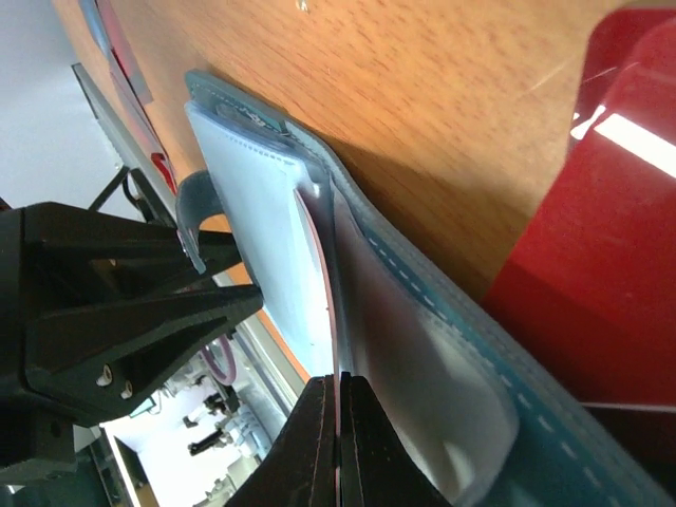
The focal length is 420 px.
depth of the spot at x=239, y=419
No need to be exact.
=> around 59 cm
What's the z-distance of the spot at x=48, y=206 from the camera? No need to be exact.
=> around 15 cm
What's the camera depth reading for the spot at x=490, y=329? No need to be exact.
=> around 6 cm
